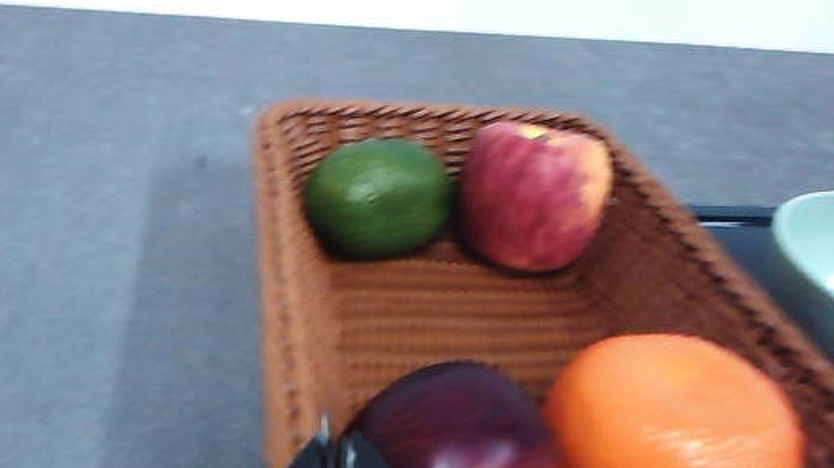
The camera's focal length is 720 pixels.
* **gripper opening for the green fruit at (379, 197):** 7 cm.
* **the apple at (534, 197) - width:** 7 cm.
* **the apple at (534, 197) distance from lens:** 34 cm.
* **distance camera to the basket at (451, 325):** 34 cm.
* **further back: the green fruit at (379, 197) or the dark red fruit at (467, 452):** The green fruit.
